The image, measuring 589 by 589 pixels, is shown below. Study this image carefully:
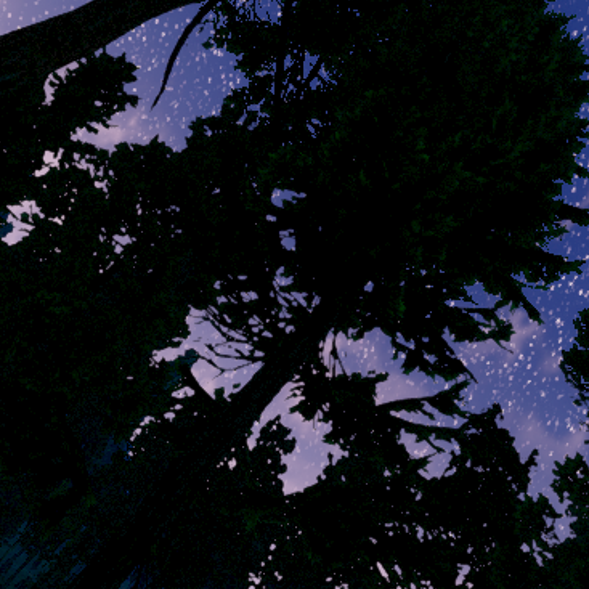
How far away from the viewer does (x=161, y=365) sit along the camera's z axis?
21569 mm

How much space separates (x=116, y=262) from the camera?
1817 centimetres

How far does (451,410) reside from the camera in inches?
965

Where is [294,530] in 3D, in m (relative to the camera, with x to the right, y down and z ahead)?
(0.38, 28.01, 67.33)

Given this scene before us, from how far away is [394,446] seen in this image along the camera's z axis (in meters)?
25.7

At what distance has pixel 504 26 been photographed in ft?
60.2

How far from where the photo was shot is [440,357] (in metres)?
30.4

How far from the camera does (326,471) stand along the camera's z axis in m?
66.5

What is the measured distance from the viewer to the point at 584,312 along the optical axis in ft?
67.3

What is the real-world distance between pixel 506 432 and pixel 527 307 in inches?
298

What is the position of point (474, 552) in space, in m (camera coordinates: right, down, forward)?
(7.00, 9.72, 20.88)

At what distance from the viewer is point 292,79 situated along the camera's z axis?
2740 centimetres

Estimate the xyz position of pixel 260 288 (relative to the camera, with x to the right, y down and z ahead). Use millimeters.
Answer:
(-1394, -428, 22909)
